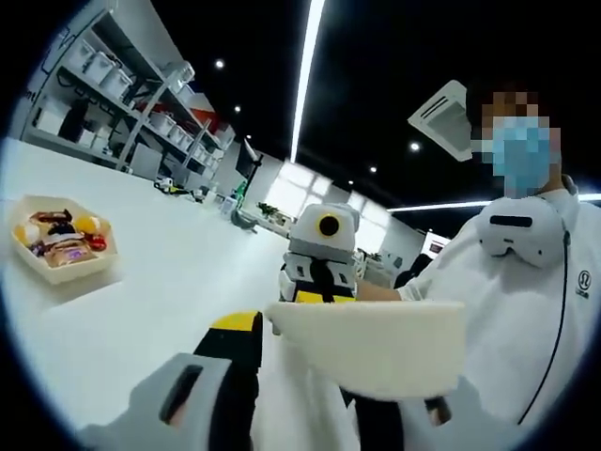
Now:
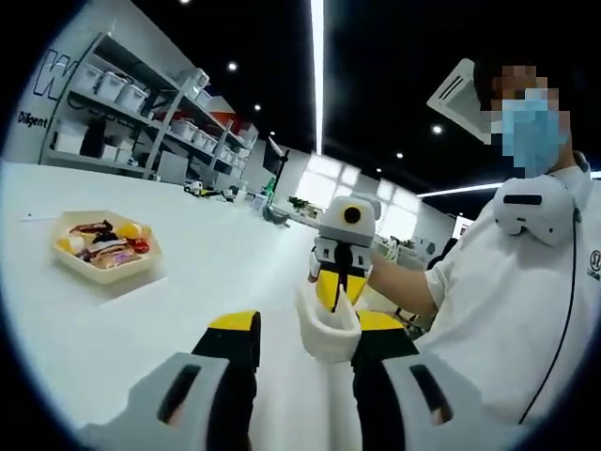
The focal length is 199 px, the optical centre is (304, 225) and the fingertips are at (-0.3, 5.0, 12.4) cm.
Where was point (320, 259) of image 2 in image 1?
[295, 278]
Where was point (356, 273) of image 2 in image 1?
[341, 293]
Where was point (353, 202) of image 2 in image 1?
[330, 211]
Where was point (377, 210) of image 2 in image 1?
[356, 222]
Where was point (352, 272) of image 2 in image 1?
[336, 291]
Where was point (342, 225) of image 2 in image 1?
[317, 237]
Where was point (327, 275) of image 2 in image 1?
[306, 297]
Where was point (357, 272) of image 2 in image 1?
[342, 292]
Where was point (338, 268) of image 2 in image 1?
[318, 288]
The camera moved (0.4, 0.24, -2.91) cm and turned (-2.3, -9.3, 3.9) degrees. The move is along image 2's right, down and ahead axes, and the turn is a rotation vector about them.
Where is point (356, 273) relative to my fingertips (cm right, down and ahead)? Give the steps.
In image 1: (341, 293)
Lens distortion: too large to triangulate
Estimated depth ≈ 21.2 cm
Right of the camera ≈ 5.8 cm
Down from the camera ≈ 5.4 cm
Offset = (right, down, depth) - fingertips = (5.8, 5.4, 21.2) - (-0.3, 5.0, 12.4) = (6.1, 0.4, 8.8) cm
If I closed now, would that point be between the fingertips? no
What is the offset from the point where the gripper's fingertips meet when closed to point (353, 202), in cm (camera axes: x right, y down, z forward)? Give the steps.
In image 1: (330, 211)
Lens distortion: too large to triangulate
Estimated depth ≈ 26.1 cm
Right of the camera ≈ 6.6 cm
Down from the camera ≈ -3.0 cm
Offset = (right, down, depth) - fingertips = (6.6, -3.0, 26.1) - (-0.3, 5.0, 12.4) = (6.9, -8.0, 13.7) cm
If I closed now, would that point be between the fingertips? no
